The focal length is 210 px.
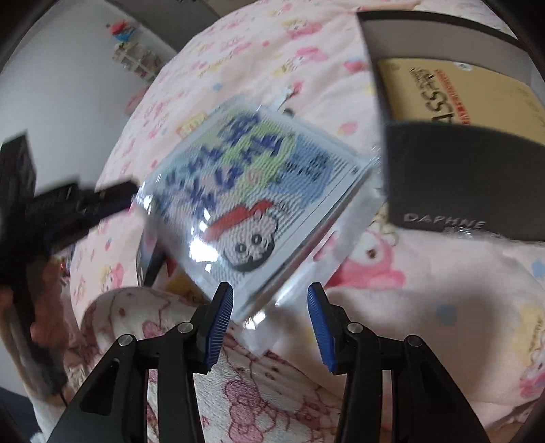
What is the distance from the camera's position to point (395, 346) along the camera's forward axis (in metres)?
0.07

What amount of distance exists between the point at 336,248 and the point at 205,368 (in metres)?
0.12

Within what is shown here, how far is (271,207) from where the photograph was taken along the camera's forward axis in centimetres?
15.2

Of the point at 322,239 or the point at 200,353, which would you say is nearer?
the point at 200,353

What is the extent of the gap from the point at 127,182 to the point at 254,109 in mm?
141

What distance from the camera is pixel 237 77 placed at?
1.026 feet

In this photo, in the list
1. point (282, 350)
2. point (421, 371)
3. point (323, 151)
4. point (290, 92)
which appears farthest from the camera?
point (290, 92)

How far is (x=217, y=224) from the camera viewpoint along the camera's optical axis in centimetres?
16.0

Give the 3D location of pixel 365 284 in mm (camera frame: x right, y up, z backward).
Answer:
(68, -36, -134)

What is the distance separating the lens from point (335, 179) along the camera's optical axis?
15.2cm

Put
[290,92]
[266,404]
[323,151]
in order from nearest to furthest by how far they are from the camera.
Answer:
1. [266,404]
2. [323,151]
3. [290,92]

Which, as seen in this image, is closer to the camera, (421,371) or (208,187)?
(421,371)

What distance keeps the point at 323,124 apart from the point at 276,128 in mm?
70

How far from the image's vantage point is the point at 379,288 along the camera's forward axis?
0.426 feet

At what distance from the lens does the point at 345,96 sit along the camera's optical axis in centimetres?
20.6

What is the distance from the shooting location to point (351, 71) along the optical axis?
0.686 ft

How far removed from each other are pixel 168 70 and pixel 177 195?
1.03 meters

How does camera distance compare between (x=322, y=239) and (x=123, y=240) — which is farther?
(x=123, y=240)

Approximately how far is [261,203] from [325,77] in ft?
0.73

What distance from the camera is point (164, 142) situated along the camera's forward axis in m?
0.36

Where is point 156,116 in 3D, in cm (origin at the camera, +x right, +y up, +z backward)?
(-34.2, 35.6, -49.7)

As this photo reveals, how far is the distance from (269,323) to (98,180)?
0.97 metres

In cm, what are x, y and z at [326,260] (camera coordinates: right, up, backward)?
(4.1, -1.9, -14.7)
